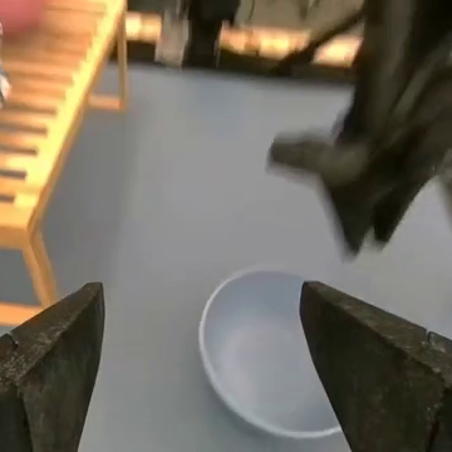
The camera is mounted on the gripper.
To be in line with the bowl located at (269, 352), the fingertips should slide 91mm to the right.
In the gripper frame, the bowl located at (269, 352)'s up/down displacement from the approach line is 199mm down.
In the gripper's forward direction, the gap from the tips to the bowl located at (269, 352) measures 245mm.
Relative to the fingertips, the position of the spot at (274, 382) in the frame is lower.
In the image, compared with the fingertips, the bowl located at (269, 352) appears lower.
